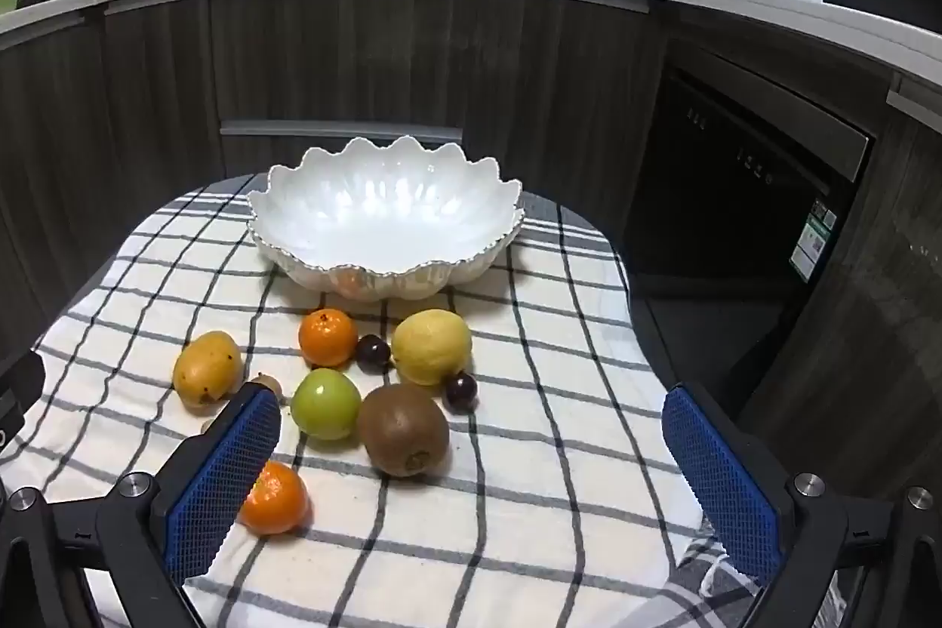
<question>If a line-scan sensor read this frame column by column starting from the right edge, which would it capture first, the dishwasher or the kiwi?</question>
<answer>the dishwasher</answer>
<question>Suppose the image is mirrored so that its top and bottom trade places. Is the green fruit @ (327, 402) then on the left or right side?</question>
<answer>left</answer>
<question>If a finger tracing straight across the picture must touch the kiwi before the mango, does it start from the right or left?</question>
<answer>right</answer>
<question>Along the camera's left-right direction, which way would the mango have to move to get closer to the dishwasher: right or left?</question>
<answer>right</answer>
